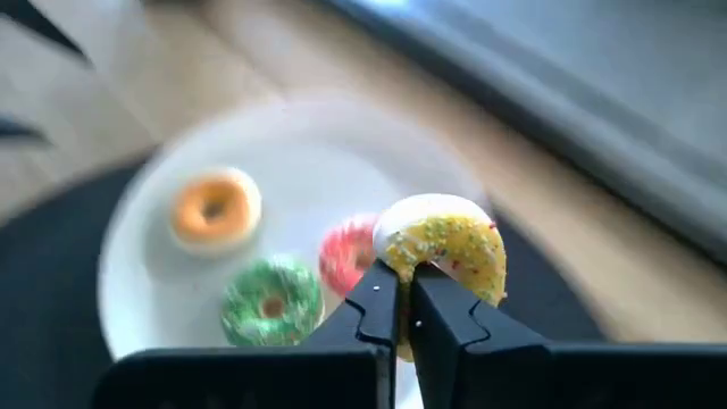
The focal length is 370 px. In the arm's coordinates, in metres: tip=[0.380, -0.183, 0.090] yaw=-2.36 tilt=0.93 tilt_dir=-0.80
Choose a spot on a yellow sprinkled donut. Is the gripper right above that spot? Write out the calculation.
Yellow sprinkled donut: at (456, 245)
Spot straight below the gripper: (403, 269)
Error right in the picture ≈ 0.013 m
Error up in the picture ≈ 0.001 m
Picture right, in the arm's axes = (cos(yaw), sin(yaw)) = (cos(-2.36), sin(-2.36)) = (-0.710, -0.704)
Picture up, in the arm's axes = (-sin(yaw), cos(yaw)) = (0.704, -0.710)
Move = error right · picture right + error up · picture up = 0.013 · (-0.710, -0.704) + 0.001 · (0.704, -0.710) = (-0.009, -0.010) m
Goal = tip + move = (0.380, -0.183) + (-0.009, -0.010) = (0.371, -0.193) m
Length of the move = √((-0.009)² + (-0.010)²) = 0.013 m
Lined up (within 0.02 m)? 0.013 < 0.02, so yes
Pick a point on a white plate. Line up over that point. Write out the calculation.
White plate: at (149, 227)
Spot straight below the gripper: (403, 269)
Error right in the picture ≈ -0.130 m
Error up in the picture ≈ 0.056 m
Picture right, in the arm's axes = (cos(yaw), sin(yaw)) = (cos(-2.36), sin(-2.36)) = (-0.710, -0.704)
Picture up, in the arm's axes = (-sin(yaw), cos(yaw)) = (0.704, -0.710)
Move = error right · picture right + error up · picture up = -0.130 · (-0.710, -0.704) + 0.056 · (0.704, -0.710) = (0.132, 0.052) m
Goal = tip + move = (0.380, -0.183) + (0.132, 0.052) = (0.512, -0.131) m
Length of the move = √(0.132² + 0.052²) = 0.142 m
Lined up already (within 0.02 m)? 0.142 ≥ 0.02, so no
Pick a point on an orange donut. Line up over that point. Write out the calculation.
Orange donut: at (216, 210)
Spot straight below the gripper: (403, 269)
Error right in the picture ≈ -0.094 m
Error up in the picture ≈ 0.065 m
Picture right, in the arm's axes = (cos(yaw), sin(yaw)) = (cos(-2.36), sin(-2.36)) = (-0.710, -0.704)
Picture up, in the arm's axes = (-sin(yaw), cos(yaw)) = (0.704, -0.710)
Move = error right · picture right + error up · picture up = -0.094 · (-0.710, -0.704) + 0.065 · (0.704, -0.710) = (0.112, 0.020) m
Goal = tip + move = (0.380, -0.183) + (0.112, 0.020) = (0.492, -0.163) m
Length of the move = √(0.112² + 0.020²) = 0.114 m
Lined up already (within 0.02 m)? 0.114 ≥ 0.02, so no
